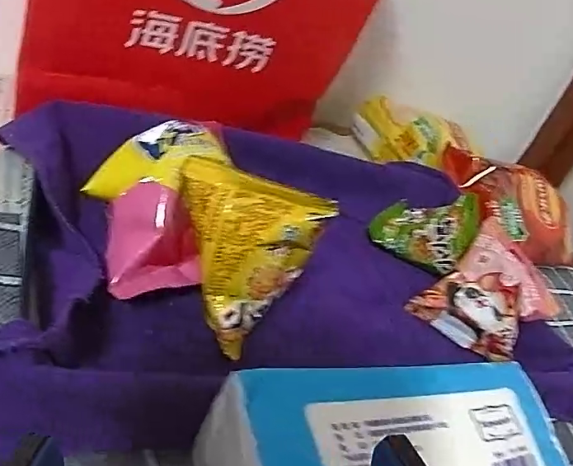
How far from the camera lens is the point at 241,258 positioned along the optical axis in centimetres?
21.7

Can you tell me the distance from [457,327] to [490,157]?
47.3 centimetres

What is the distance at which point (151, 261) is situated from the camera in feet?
0.738

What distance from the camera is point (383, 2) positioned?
1.543ft

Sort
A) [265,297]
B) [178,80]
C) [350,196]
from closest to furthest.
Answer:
1. [265,297]
2. [178,80]
3. [350,196]

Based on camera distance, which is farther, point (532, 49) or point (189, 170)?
point (532, 49)

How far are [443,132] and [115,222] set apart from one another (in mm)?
371

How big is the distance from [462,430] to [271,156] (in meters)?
0.233

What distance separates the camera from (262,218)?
21.5cm

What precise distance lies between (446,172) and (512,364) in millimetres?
267

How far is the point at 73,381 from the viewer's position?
15.2 centimetres

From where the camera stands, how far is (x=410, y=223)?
0.355 m

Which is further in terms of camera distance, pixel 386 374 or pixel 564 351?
pixel 564 351

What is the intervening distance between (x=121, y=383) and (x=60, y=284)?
0.063 m

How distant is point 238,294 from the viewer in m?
0.223

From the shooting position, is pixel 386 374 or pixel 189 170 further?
pixel 189 170

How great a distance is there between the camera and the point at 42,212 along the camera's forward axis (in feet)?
0.731

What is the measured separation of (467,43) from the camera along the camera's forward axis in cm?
54.4

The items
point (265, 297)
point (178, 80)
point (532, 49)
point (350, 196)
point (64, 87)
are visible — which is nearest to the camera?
point (265, 297)

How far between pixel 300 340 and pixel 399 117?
1.000 ft

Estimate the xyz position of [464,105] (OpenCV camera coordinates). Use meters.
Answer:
(0.230, -0.167, 0.614)

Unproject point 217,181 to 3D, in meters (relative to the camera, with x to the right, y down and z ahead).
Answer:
(-0.031, -0.024, 0.226)

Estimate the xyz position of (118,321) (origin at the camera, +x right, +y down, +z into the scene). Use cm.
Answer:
(-7.6, 3.9, 21.7)
